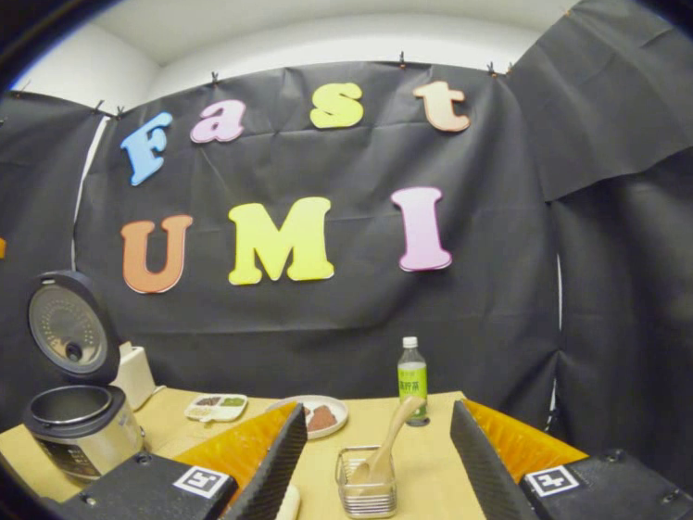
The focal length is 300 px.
closest to cam between the surface at (x=513, y=472) and the surface at (x=379, y=264)? Use a full sentence.
=> The surface at (x=513, y=472) and the surface at (x=379, y=264) differ in depth, and the closer of them is the surface at (x=513, y=472).
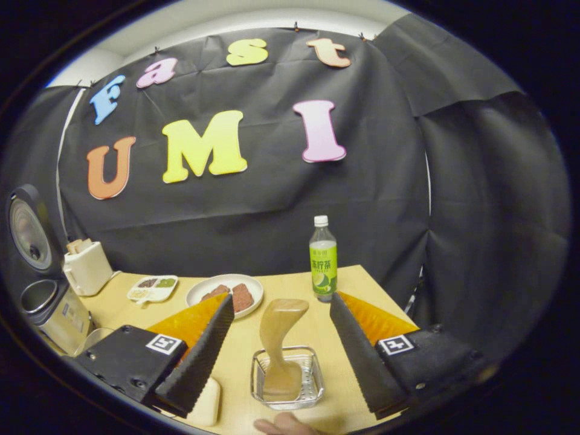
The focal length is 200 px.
closest to cam between the surface at (x=437, y=268) and the surface at (x=232, y=358)? Use a full sentence.
=> The surface at (x=437, y=268) and the surface at (x=232, y=358) differ in depth, and the closer of them is the surface at (x=232, y=358).
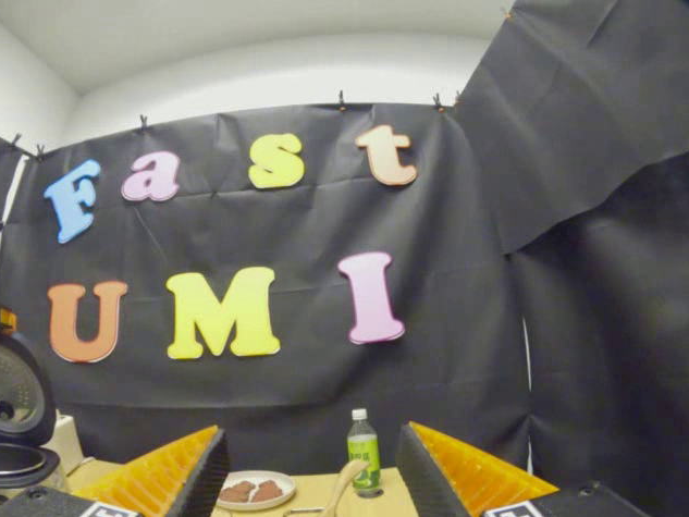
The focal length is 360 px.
closest to cam between the surface at (x=226, y=130) and the surface at (x=267, y=469)? Use a full sentence.
=> The surface at (x=226, y=130) and the surface at (x=267, y=469) differ in depth, and the closer of them is the surface at (x=267, y=469).
